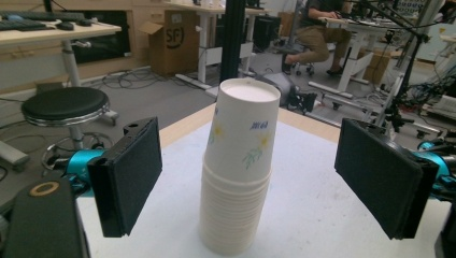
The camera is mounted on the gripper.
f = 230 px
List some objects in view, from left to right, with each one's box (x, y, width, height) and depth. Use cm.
1. black keyboard: [0, 11, 85, 11], 131.9 cm
2. black keyboard: [0, 19, 46, 12], 109.9 cm
3. white desk: [0, 24, 122, 64], 140.9 cm
4. black round stool: [22, 87, 90, 82], 94.4 cm
5. white desk: [77, 105, 373, 153], 33.7 cm
6. brown cardboard box: [139, 10, 60, 66], 236.7 cm
7. white desk: [167, 2, 102, 82], 216.1 cm
8. white paper cup: [204, 78, 77, 105], 19.5 cm
9. brown cardboard box: [277, 12, 18, 25], 456.9 cm
10. white desk: [309, 18, 77, 80], 241.0 cm
11. brown cardboard box: [358, 48, 32, 37], 290.2 cm

